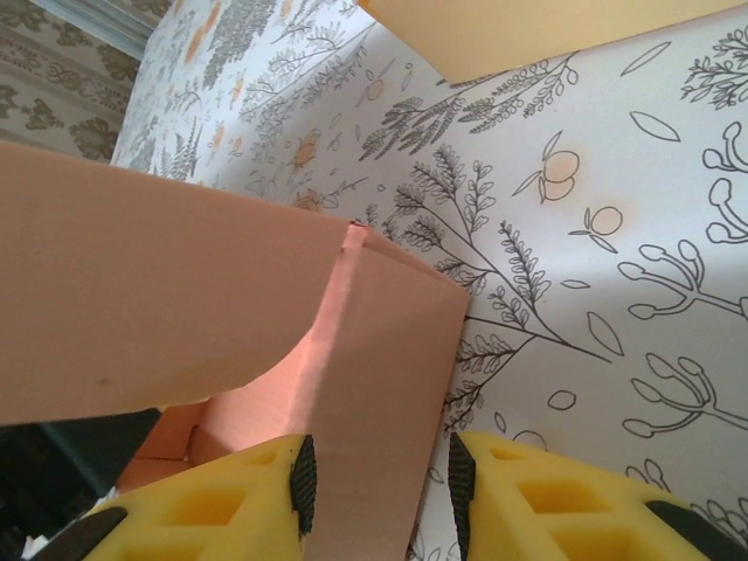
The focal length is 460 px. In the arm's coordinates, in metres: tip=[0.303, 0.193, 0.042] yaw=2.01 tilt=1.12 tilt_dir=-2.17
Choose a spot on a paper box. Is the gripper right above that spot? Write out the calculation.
Paper box: at (152, 291)
Where the gripper would land: (472, 459)
Gap right in the image ≈ -0.007 m
Gap up in the image ≈ 0.024 m
Image right, in the arm's axes = (cos(yaw), sin(yaw)) = (cos(2.01), sin(2.01)) = (-0.425, 0.905)
Image up, in the arm's axes = (-sin(yaw), cos(yaw)) = (-0.905, -0.425)
Move = gap right * image right + gap up * image up = -0.007 * (-0.425, 0.905) + 0.024 * (-0.905, -0.425) = (-0.019, -0.017) m
Target = tip + move = (0.303, 0.193) + (-0.019, -0.017) = (0.284, 0.176) m
Distance to move = sqrt((-0.019)^2 + (-0.017)^2) = 0.025 m
Lined up (within 0.02 m)? 0.025 >= 0.02, so no
